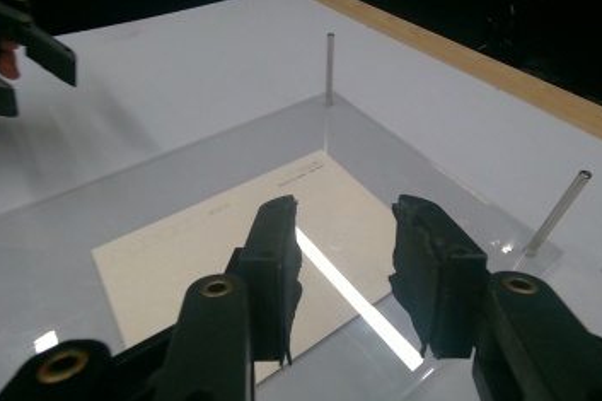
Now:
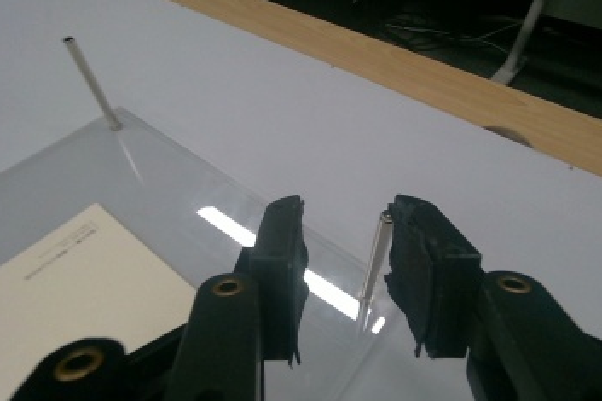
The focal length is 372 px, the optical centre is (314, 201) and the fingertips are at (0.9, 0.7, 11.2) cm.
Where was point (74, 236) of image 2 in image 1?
[308, 167]
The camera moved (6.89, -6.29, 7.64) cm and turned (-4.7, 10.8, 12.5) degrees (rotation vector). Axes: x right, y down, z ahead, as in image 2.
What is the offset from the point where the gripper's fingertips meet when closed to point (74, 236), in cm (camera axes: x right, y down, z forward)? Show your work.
Same point in image 1: (308, 167)
Lens distortion: small
Corrected for the turn = (308, 167) rotated by (4.7, -10.8, -12.5) degrees = (226, 145)
Shift in x = 226 - 74 = 152 px
Pixels from centre = 226 - 314 = -88 px
Depth = (focal length × move right - pixels from centre × move ahead) / shift = (372 × 6.89 - (-88) × 7.64) / 152 = (2563.08 - (-672.32)) / 152 = 3235.4 / 152 = 21.3 cm
Right of the camera = (x - centre x) × depth / focal length = (74 - 314) × 21.3 / 372 = -13.7 cm
Down from the camera = (y - centre y) × depth / focal length = (236 - 201) × 21.3 / 372 = 2.0 cm
From the fingertips = (right, down, depth) - fingertips = (-13.7, 2.0, 21.3) - (0.9, 0.7, 11.2) = (-14.6, 1.3, 10.1) cm
If I closed now, would that point be between the fingertips? no
